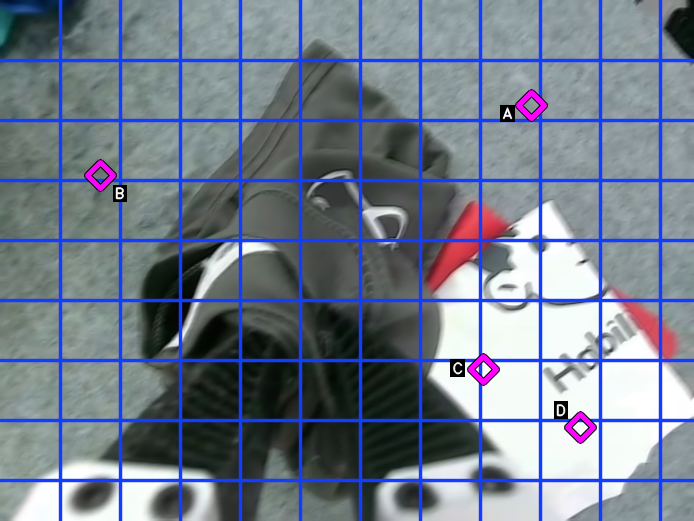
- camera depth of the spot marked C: 287 mm
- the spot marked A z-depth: 336 mm
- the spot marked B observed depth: 273 mm
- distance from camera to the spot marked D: 298 mm
